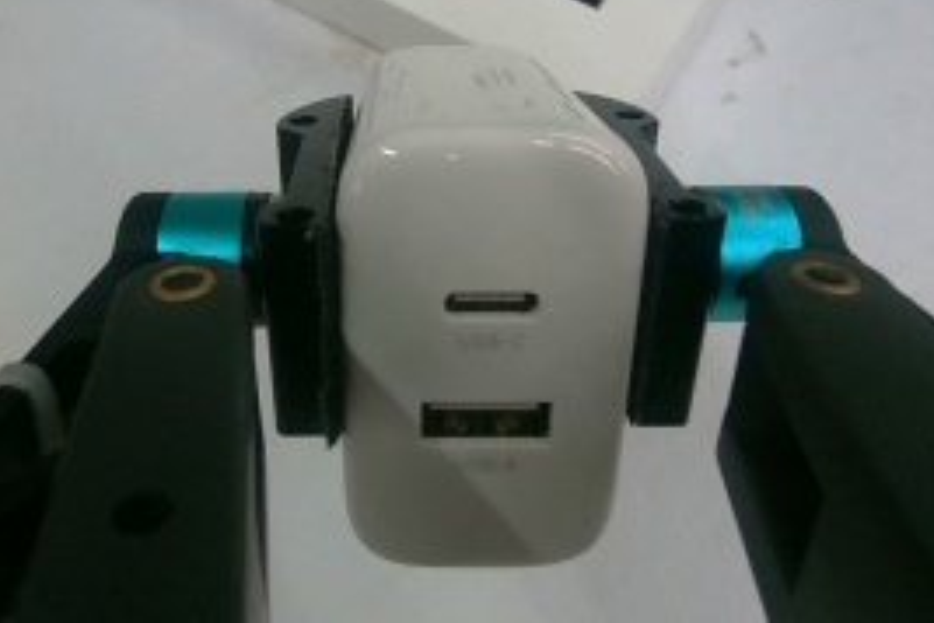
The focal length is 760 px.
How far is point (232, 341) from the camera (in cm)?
6.8
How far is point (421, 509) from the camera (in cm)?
9.2
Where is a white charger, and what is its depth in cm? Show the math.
Pixel: (494, 208)
Edges: (344, 304), (634, 304)
Apparent size = 634 - 344 = 290 px
Physical size ≈ 3.2 cm
Depth = focal length · physical size / apparent size = 760 · 3.2 / 290 = 8.4 cm
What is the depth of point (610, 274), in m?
0.082
